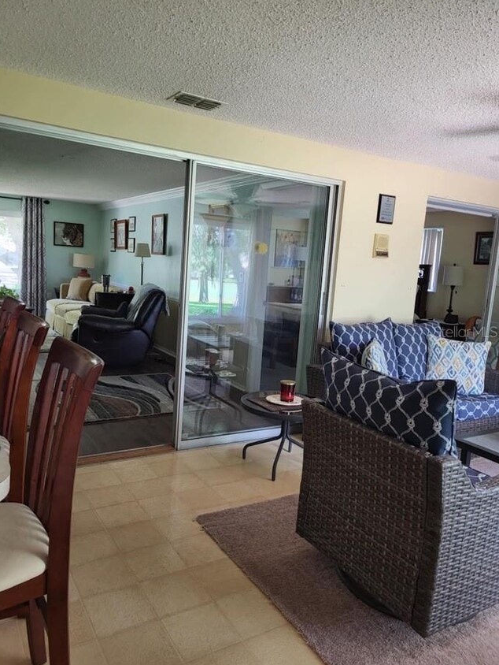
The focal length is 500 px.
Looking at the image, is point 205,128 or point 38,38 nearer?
point 38,38

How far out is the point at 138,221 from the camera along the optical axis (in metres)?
7.81

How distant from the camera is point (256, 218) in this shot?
12.0 ft

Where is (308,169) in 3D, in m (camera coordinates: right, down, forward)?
(0.43, -1.20, 3.68)

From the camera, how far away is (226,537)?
2427mm

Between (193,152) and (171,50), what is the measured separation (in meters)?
0.99

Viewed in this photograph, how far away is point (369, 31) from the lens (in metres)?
1.92

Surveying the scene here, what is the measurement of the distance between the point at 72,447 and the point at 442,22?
6.30 feet

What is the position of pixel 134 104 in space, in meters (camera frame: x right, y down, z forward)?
(-0.69, -1.36, 2.97)

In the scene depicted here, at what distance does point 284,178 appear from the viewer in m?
3.68

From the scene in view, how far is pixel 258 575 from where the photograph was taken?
7.08 ft

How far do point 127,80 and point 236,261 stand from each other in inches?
54.7

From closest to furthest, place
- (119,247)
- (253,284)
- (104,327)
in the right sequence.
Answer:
(253,284), (104,327), (119,247)

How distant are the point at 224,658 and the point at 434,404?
1.12m

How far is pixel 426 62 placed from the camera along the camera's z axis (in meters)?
2.16

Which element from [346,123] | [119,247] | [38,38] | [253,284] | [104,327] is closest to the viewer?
[38,38]

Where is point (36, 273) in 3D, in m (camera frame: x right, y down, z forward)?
(-3.87, -1.08, 9.05)

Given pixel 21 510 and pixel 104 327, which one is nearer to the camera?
pixel 21 510

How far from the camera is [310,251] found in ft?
13.1

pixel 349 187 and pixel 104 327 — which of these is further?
pixel 104 327

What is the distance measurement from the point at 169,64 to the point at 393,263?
2540mm

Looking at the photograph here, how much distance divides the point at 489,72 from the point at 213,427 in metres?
2.76

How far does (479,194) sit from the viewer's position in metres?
4.61
